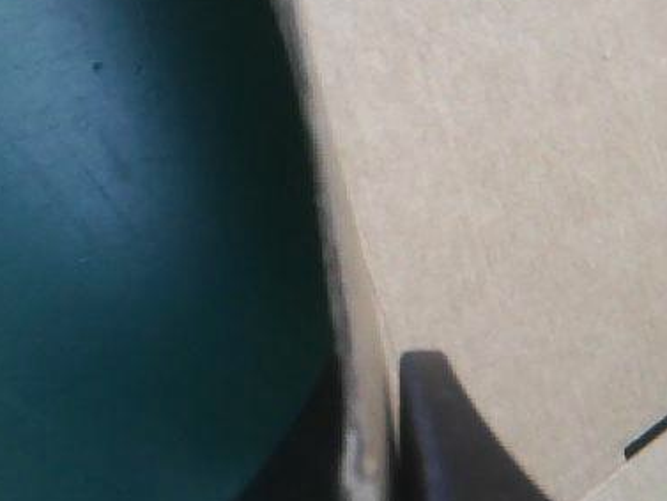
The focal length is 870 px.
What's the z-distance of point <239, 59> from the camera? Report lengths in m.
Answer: approx. 0.237 m
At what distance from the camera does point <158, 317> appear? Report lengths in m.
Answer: approx. 0.232 m
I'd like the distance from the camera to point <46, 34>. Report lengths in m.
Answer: approx. 0.227 m
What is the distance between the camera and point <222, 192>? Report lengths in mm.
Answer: approx. 236 mm
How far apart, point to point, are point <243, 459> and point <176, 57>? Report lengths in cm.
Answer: approx. 10.8 cm
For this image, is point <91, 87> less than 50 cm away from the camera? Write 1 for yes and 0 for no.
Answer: 1
